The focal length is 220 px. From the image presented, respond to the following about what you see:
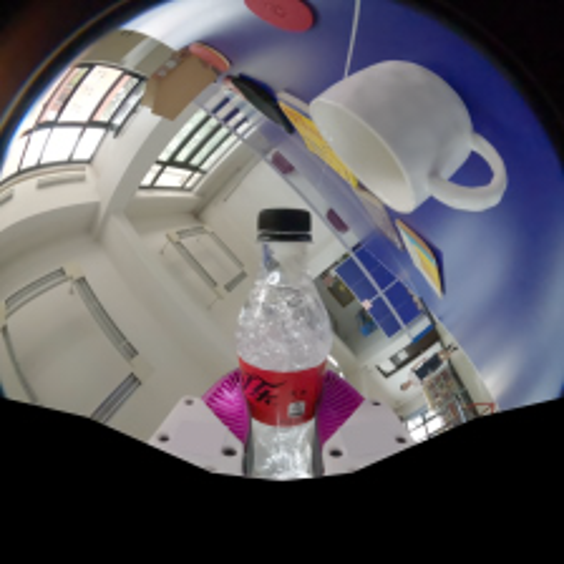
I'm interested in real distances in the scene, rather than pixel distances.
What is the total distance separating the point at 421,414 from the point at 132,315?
33.484 ft

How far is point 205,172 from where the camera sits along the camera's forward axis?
5.185 m

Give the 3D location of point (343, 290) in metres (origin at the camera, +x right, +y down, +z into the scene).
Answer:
(2.501, 0.386, 8.766)

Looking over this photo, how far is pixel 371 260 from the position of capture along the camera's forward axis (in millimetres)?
5849

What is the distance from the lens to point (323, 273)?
21.834ft

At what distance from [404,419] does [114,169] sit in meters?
11.937

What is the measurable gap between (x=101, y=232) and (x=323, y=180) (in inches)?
146.13

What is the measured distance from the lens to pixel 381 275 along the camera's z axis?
5955 millimetres

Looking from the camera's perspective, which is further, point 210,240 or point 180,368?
point 210,240

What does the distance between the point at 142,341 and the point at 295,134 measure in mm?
3110

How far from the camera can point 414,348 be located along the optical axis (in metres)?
7.048

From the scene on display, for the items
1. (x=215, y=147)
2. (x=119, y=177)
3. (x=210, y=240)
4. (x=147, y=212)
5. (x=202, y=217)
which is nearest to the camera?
(x=119, y=177)

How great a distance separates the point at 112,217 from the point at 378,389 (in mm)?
10088

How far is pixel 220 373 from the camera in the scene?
313.6 cm

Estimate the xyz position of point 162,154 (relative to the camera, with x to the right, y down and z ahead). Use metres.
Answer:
(-2.376, -2.504, 3.327)

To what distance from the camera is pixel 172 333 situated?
304.0 cm

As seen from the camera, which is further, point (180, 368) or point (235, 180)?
point (235, 180)

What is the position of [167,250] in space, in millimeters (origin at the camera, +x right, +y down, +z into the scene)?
(-2480, -665, 4269)

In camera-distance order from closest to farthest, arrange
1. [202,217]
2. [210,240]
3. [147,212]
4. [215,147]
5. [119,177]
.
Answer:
[119,177]
[147,212]
[215,147]
[210,240]
[202,217]

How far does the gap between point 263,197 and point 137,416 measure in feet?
19.606

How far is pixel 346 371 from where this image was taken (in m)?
7.239

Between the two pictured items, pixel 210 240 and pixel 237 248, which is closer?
pixel 210 240

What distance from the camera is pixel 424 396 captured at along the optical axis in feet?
21.909
